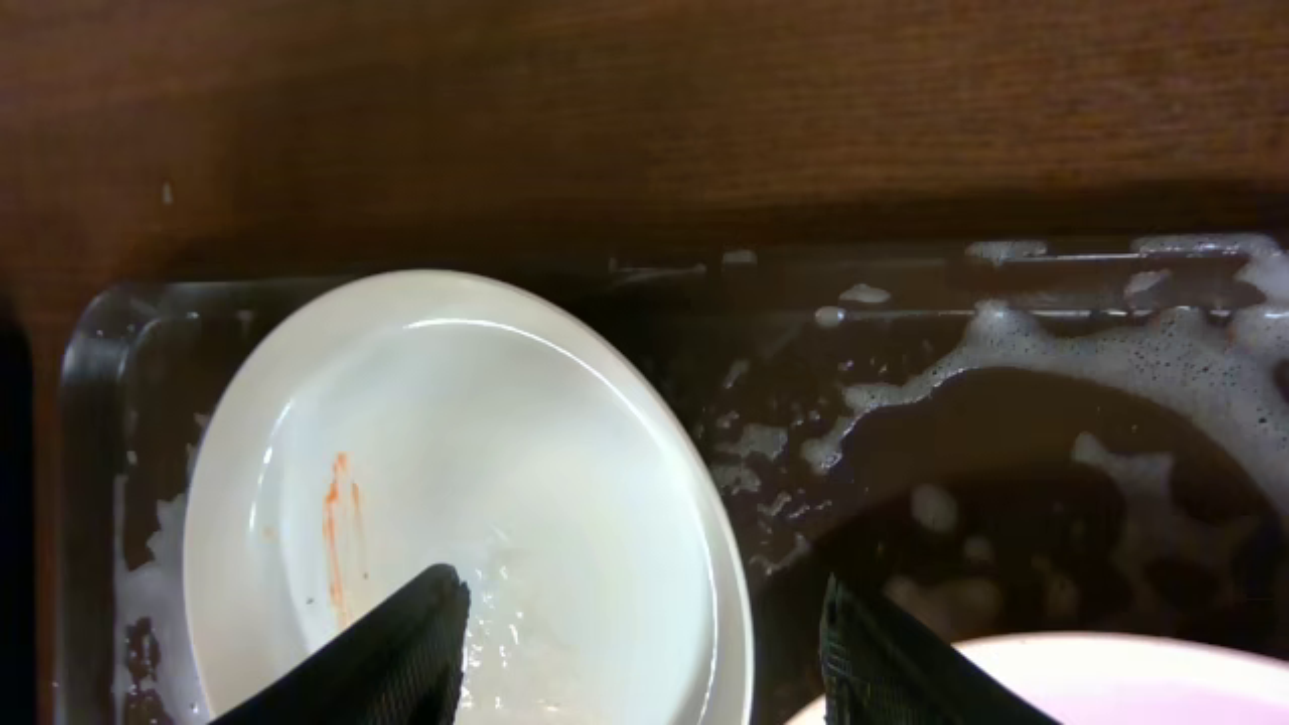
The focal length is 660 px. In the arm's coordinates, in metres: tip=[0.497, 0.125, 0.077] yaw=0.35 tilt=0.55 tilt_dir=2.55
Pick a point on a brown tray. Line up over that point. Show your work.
Brown tray: pixel (1004, 534)
Spot straight below the gripper: (744, 498)
Gap right in the picture ≈ 0.060 m
Gap up in the picture ≈ -0.004 m
Picture right, in the arm's axes = (cos(yaw), sin(yaw)) = (cos(0.35), sin(0.35)) = (0.939, 0.343)
Picture up, in the arm's axes = (-sin(yaw), cos(yaw)) = (-0.343, 0.939)
Move = gap right × picture right + gap up × picture up = 0.060 × (0.939, 0.343) + (-0.004) × (-0.343, 0.939) = (0.058, 0.017) m
New position = tip + move = (0.497, 0.125) + (0.058, 0.017) = (0.555, 0.142) m
Distance to move = √(0.058² + 0.017²) = 0.060 m
Lined up to begin with (within 0.02 m)? 0.060 ≥ 0.02, so no
